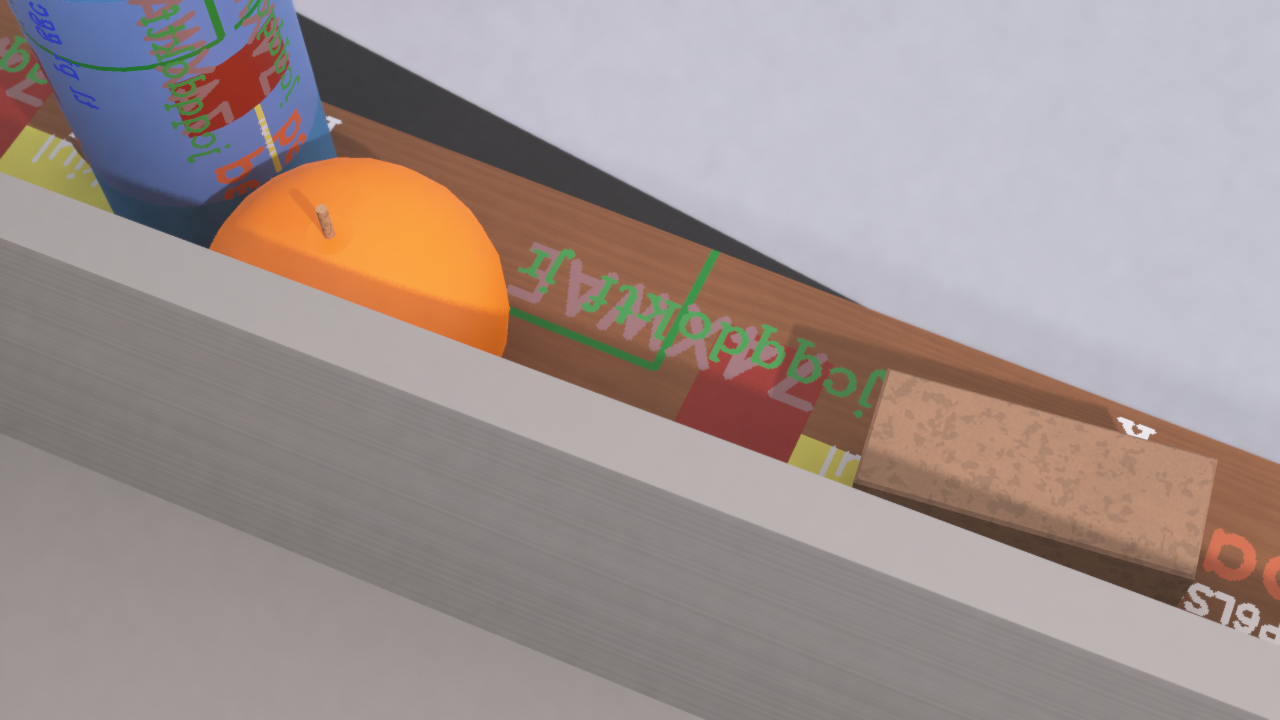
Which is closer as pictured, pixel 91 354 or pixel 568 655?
pixel 91 354

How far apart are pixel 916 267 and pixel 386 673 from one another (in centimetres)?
112.7

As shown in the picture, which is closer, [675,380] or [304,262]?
[304,262]

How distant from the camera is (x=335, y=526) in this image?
1.299 ft

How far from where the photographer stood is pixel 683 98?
1.580 meters

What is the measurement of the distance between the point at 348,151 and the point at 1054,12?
124.9cm

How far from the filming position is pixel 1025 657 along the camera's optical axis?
30.1 cm

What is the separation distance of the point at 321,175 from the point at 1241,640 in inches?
8.86

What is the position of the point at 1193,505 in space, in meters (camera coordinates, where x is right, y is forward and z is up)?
(0.121, 0.386, -0.032)

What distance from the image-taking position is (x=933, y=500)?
388 millimetres

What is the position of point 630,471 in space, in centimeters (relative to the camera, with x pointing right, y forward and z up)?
(-0.2, 30.6, -1.9)

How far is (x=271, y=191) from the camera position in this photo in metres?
0.406

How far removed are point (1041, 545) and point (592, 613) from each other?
0.327 ft

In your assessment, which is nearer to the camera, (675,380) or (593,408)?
(593,408)

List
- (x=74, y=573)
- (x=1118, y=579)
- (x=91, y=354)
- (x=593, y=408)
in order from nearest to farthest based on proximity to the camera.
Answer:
(x=593, y=408) → (x=91, y=354) → (x=1118, y=579) → (x=74, y=573)

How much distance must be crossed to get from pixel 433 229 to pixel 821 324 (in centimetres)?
11.2

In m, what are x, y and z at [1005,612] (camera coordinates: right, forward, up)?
(0.060, 0.292, -0.042)

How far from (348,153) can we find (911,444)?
0.605 feet

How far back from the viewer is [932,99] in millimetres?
1574

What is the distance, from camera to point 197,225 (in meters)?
0.438

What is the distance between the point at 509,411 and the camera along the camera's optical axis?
12.27 inches

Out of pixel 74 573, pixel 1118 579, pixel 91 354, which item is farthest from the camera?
pixel 74 573

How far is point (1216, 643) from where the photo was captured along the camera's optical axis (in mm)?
288
